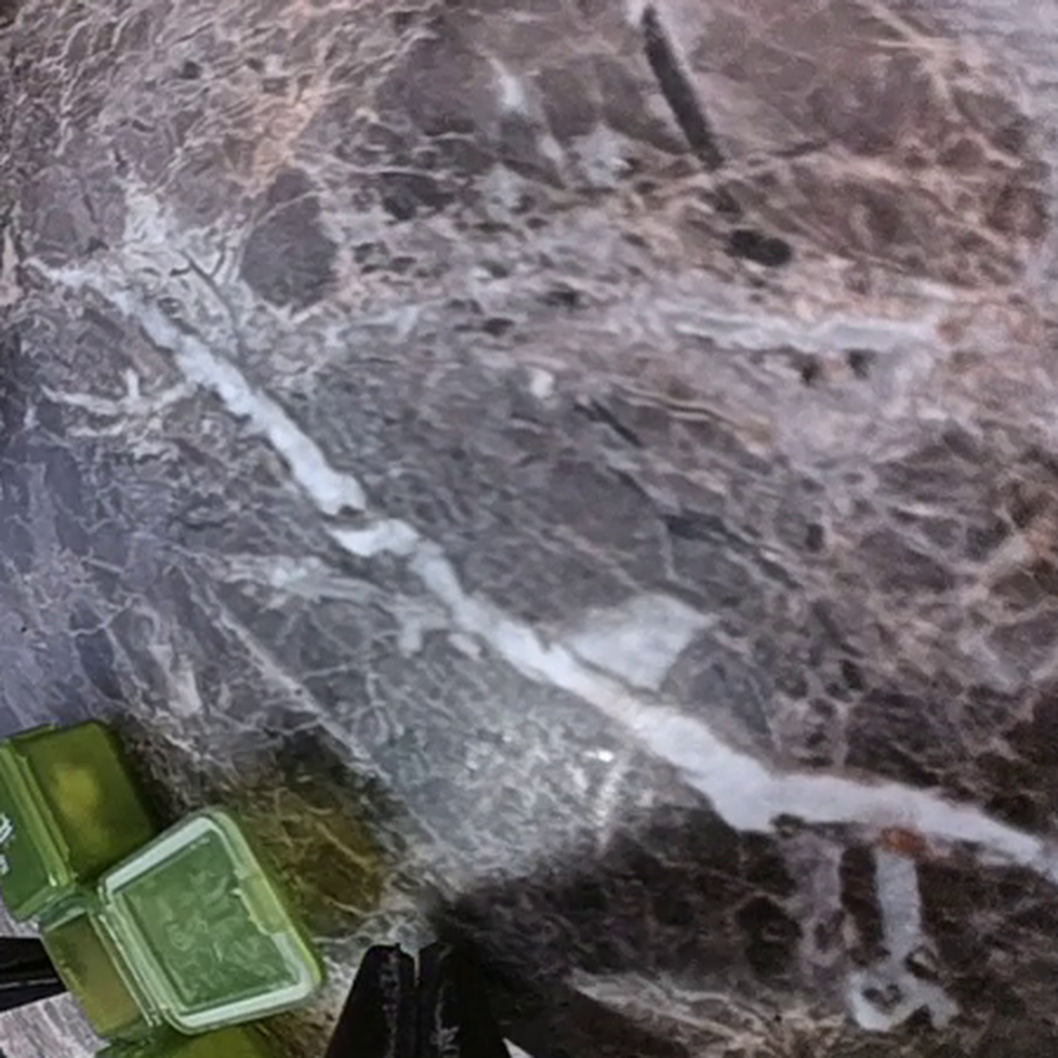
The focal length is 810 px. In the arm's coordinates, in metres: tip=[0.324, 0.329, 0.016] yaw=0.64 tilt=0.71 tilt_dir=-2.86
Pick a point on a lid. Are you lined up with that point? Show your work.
Lid: at (217, 953)
Spot straight below the gripper: (435, 961)
Offset right in the picture ≈ -0.025 m
Offset up in the picture ≈ -0.003 m
Picture right, in the arm's axes = (cos(yaw), sin(yaw)) = (cos(0.64), sin(0.64)) = (0.802, 0.597)
Picture up, in the arm's axes = (-sin(yaw), cos(yaw)) = (-0.597, 0.802)
Move = offset right * picture right + offset up * picture up = -0.025 * (0.802, 0.597) + (-0.003) * (-0.597, 0.802) = (-0.018, -0.017) m
Goal = tip + move = (0.324, 0.329) + (-0.018, -0.017) = (0.306, 0.312) m
Distance to move = sqrt((-0.018)^2 + (-0.017)^2) = 0.025 m
Lined up (within 0.02 m)? 0.025 >= 0.02, so no
